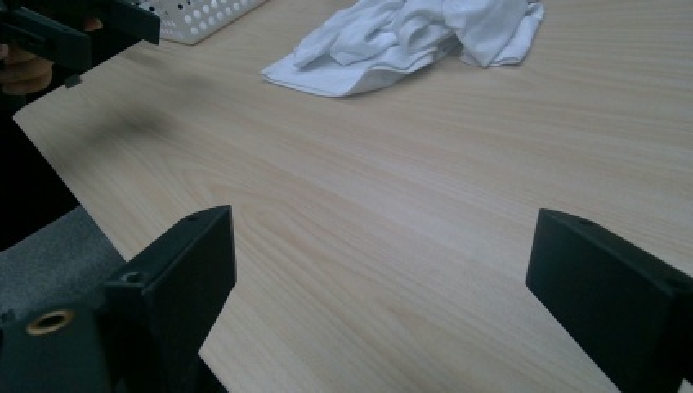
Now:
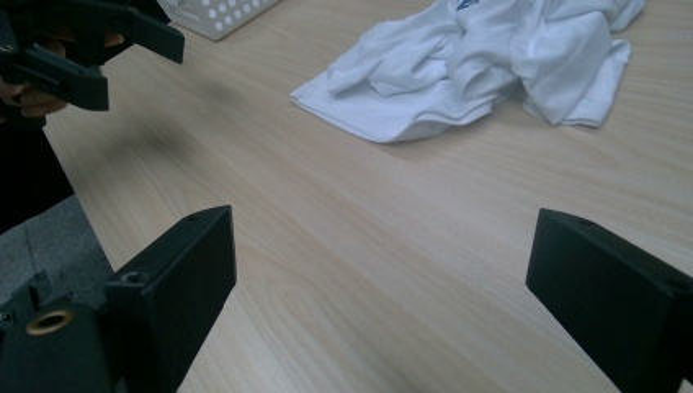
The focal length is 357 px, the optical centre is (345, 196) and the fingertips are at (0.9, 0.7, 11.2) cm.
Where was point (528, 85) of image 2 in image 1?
[460, 35]
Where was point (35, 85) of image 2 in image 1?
[21, 44]
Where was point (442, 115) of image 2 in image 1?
[391, 66]
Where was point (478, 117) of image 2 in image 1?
[421, 66]
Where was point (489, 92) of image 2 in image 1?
[430, 45]
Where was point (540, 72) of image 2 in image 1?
[468, 23]
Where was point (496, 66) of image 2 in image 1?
[433, 23]
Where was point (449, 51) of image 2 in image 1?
[395, 21]
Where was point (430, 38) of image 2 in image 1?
[380, 14]
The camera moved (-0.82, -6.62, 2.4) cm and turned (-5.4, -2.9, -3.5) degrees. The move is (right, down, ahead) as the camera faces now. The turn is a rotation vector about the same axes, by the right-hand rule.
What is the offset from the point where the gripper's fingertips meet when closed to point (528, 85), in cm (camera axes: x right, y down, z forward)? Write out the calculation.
In image 1: (460, 35)
Lens distortion: small
Without the rotation = (460, 35) rotated by (5.4, 2.9, 3.5) degrees = (498, -2)
Parallax in y = -2 - 85 = -87 px
Pixels from centre = -2 - 196 = -198 px
Depth = (focal length * move down - pixels from centre * move ahead) / parallax = (357 * (-6.62) - (-198) * 2.4) / (-87) = (-2363.34 - (-475.2)) / (-87) = -1888.14 / (-87) = 21.7 cm
Right of the camera = (x - centre x) * depth / focal length = (528 - 345) * 21.7 / 357 = 11.1 cm
Down from the camera = (y - centre y) * depth / focal length = (85 - 196) * 21.7 / 357 = -6.7 cm
From the fingertips = (right, down, depth) - fingertips = (11.1, -6.7, 21.7) - (0.9, 0.7, 11.2) = (10.2, -7.4, 10.5) cm
Would the fingertips close on that exact spot? no
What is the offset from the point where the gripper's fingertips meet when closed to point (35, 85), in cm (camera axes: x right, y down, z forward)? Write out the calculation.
In image 1: (21, 44)
Lens distortion: small
Without the rotation = (21, 44) rotated by (5.4, 2.9, 3.5) degrees = (49, -9)
Parallax in y = -9 - 85 = -94 px
Pixels from centre = -9 - 196 = -205 px
Depth = (focal length * move down - pixels from centre * move ahead) / parallax = (357 * (-6.62) - (-205) * 2.4) / (-94) = (-2363.34 - (-492)) / (-94) = -1871.34 / (-94) = 19.9 cm
Right of the camera ≈ -17.5 cm
Down from the camera ≈ -6.2 cm
From the fingertips = (right, down, depth) - fingertips = (-17.5, -6.2, 19.9) - (0.9, 0.7, 11.2) = (-18.4, -6.9, 8.7) cm
Would the fingertips close on that exact spot? no
